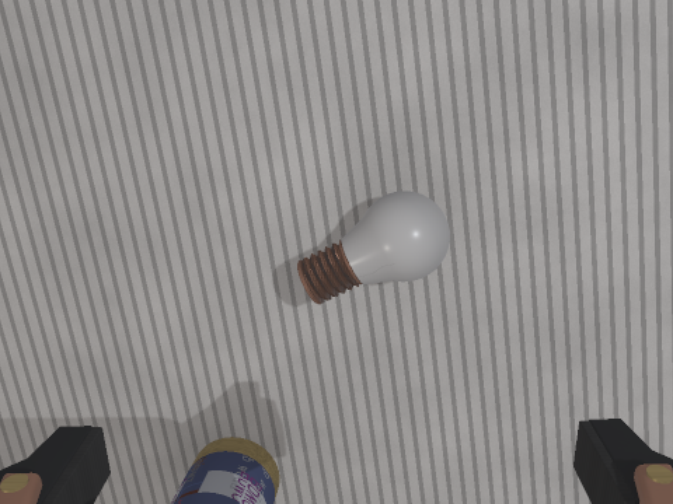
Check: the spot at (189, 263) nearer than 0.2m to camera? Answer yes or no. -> no
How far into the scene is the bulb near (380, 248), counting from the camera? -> 0.285m
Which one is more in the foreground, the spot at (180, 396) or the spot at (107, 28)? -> the spot at (107, 28)
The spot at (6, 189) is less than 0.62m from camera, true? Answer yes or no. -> yes
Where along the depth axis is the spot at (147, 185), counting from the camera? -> 0.332m
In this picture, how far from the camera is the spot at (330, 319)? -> 0.341m
